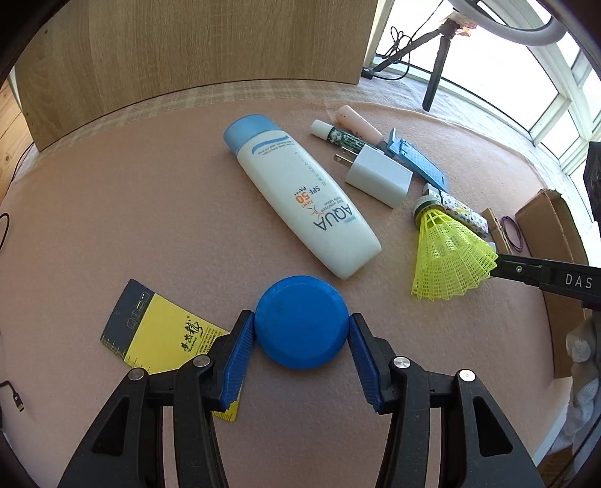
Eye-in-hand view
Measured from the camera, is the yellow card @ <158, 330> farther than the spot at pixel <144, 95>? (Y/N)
N
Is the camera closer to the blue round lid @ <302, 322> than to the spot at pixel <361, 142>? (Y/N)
Y
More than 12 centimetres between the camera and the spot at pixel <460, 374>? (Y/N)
N
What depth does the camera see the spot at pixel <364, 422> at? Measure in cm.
11 centimetres
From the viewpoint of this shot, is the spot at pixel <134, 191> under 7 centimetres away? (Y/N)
N
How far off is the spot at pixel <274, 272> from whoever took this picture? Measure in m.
0.14 metres
